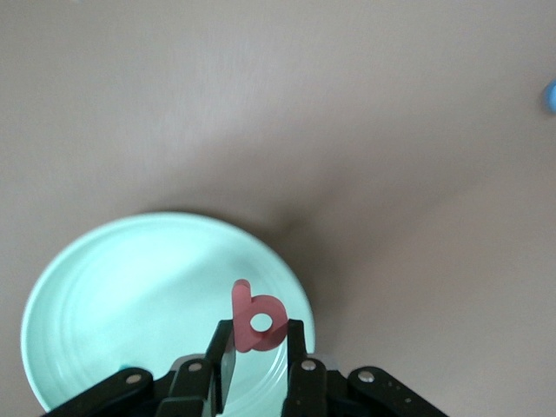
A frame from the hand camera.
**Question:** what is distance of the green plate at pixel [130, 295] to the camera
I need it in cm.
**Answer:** Estimated at 24.4 centimetres.

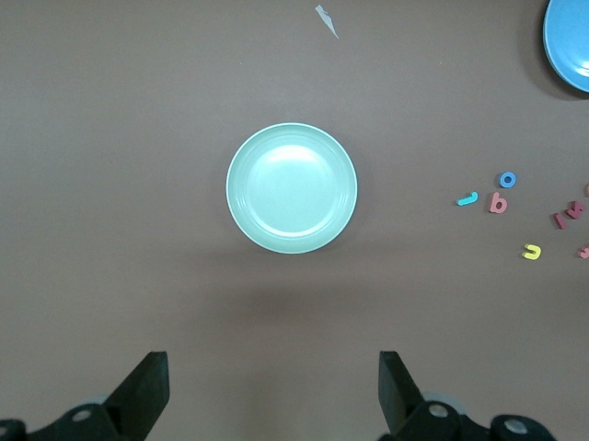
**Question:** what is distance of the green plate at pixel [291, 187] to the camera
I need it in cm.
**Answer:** Estimated at 55.7 centimetres.

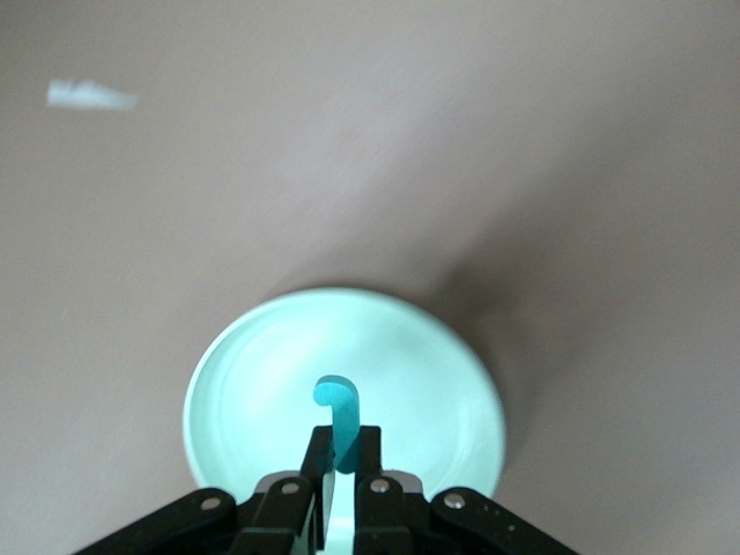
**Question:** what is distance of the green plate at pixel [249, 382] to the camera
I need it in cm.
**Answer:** Estimated at 28.9 centimetres.

